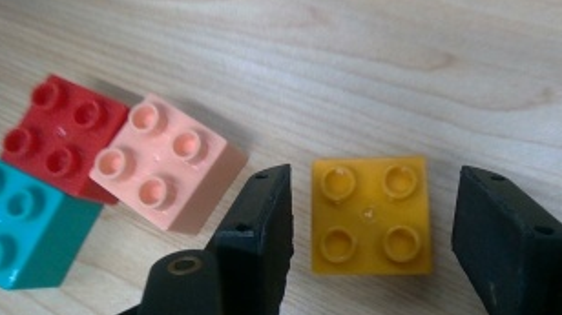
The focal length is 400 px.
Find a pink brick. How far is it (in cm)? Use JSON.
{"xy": [166, 161], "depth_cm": 11.6}
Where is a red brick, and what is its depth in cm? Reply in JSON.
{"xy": [61, 130], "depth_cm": 12.2}
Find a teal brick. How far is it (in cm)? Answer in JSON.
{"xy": [6, 223], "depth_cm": 11.8}
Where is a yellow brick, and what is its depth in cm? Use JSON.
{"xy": [369, 213], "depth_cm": 11.8}
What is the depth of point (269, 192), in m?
0.086
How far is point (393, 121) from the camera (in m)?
0.131
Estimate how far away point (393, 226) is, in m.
0.117
